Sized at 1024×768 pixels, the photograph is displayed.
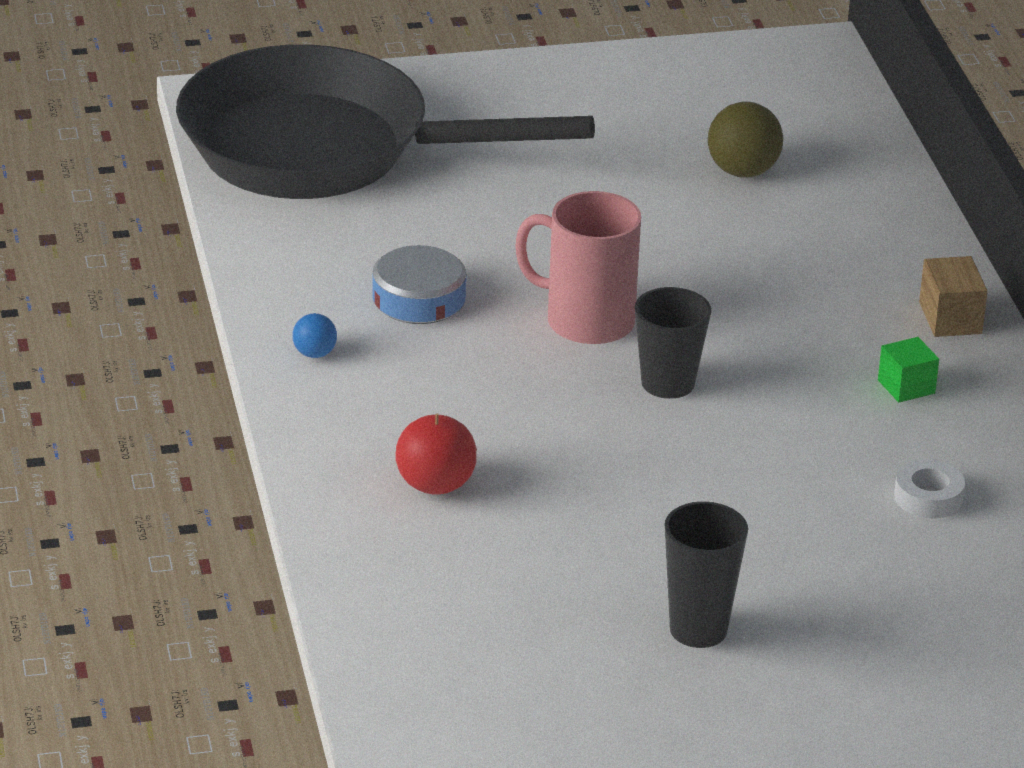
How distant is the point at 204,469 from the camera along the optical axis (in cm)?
457.4

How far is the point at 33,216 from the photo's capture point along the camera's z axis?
16.551ft

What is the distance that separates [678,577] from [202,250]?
0.705 meters

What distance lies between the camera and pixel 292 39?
5471 millimetres

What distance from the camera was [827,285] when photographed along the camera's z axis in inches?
131.42

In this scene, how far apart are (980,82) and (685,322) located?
2336 millimetres

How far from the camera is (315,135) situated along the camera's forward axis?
138.59 inches

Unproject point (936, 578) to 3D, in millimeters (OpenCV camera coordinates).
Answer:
(350, 160, 2984)

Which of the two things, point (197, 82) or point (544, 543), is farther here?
point (197, 82)

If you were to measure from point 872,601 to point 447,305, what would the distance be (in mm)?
528

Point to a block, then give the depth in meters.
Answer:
(953, 296), 3.250 meters

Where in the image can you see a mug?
(588, 265)

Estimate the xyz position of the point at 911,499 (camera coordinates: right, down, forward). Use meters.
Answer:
(0.336, 0.097, 3.047)

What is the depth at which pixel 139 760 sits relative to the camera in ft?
13.507

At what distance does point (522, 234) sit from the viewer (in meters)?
3.255

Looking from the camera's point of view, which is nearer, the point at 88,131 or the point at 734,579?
the point at 734,579

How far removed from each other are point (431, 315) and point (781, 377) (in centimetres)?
32.0

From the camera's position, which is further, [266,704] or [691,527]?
[266,704]

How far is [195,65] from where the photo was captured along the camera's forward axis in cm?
539.8
